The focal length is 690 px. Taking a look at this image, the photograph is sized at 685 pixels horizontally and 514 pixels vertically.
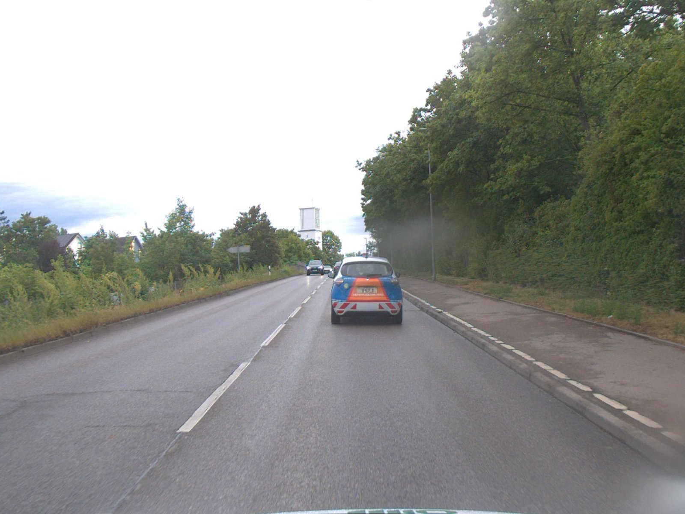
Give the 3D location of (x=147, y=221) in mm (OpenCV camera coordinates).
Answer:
(-14597, -2515, 52141)

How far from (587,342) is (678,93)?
266 inches

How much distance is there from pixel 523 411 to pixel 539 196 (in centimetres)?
2266

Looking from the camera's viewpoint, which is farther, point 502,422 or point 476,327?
point 476,327

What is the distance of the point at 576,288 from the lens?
18405 millimetres

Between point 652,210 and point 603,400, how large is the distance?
9139 millimetres

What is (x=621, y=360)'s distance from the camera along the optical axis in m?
8.99

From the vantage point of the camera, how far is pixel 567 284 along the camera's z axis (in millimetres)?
20898

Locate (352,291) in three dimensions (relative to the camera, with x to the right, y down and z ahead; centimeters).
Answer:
(22, 71, 1525)

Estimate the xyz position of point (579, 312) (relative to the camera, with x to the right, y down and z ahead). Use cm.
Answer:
(503, 113, 1454)

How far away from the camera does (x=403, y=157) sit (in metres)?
51.5

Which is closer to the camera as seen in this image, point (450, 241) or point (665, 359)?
point (665, 359)

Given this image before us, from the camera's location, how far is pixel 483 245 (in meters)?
32.5

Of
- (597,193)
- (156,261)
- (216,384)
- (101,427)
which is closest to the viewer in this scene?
(101,427)

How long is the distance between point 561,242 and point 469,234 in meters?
17.1

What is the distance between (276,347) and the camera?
12.1m

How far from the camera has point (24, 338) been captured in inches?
463

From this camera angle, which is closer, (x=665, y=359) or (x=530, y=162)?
(x=665, y=359)

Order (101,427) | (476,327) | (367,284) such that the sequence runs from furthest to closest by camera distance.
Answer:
(367,284) → (476,327) → (101,427)

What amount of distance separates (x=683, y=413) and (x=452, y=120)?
25.5m

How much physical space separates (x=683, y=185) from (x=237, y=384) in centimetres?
988

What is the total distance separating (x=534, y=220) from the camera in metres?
26.9

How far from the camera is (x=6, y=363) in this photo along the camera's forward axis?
1076 centimetres
